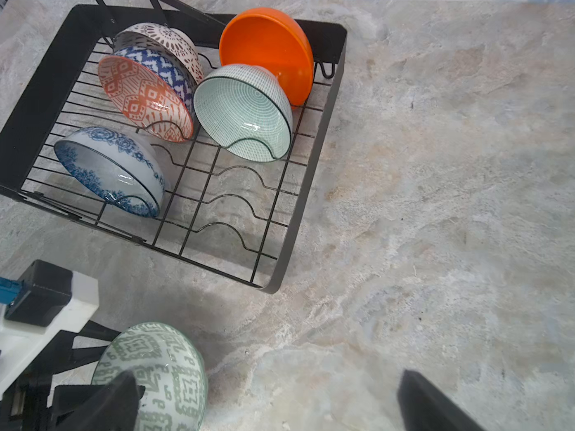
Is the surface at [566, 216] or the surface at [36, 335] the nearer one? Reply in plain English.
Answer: The surface at [36, 335] is closer to the camera.
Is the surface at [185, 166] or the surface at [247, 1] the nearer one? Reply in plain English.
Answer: The surface at [185, 166] is closer to the camera.
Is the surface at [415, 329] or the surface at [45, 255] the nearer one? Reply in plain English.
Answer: The surface at [415, 329] is closer to the camera.
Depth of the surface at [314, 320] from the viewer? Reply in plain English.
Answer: Roughly 294 mm from the viewpoint.
